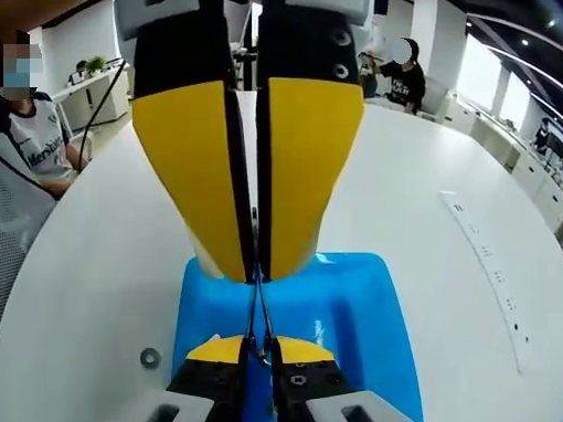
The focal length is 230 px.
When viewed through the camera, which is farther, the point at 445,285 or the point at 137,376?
the point at 445,285

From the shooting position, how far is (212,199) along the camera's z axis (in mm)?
50

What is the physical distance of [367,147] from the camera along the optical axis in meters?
0.385

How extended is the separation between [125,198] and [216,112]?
25.9 cm

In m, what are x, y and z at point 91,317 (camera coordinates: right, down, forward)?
(-0.154, 0.083, 0.128)

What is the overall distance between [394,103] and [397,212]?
1.995 meters

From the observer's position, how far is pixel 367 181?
0.300 meters

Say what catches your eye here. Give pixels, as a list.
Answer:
- tweezers (257, 308)

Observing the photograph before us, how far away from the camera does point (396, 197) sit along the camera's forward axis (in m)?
0.284

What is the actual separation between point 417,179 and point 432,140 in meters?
0.279

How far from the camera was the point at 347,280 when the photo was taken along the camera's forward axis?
15.0 cm

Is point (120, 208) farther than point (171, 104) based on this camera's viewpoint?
Yes

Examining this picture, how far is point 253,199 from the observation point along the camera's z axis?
9.83 inches

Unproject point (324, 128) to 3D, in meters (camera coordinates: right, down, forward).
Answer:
(0.009, -0.018, 0.048)

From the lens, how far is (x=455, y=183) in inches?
13.64

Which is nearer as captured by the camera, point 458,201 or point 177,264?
point 177,264

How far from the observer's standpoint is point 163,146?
4.5 centimetres

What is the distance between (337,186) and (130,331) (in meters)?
0.265
